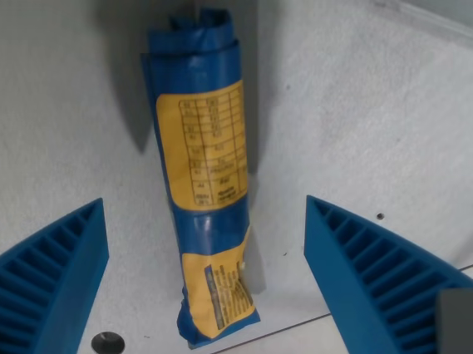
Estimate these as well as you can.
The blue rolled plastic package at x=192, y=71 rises 34 millimeters from the table.
